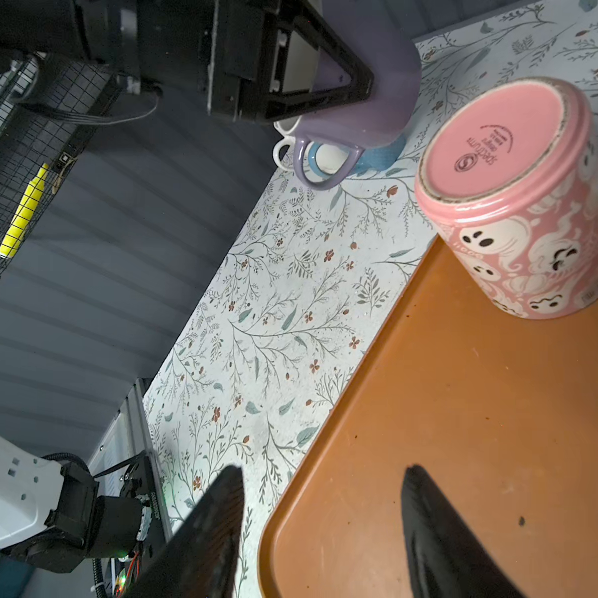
When passing the pink mug near (511, 190) over to the purple mug near (362, 125), does the object travel leftward in the photo? yes
If you cropped inward from the left edge of this photo, which would be cut off first, the purple mug near (362, 125) or the pink mug near (511, 190)? the purple mug
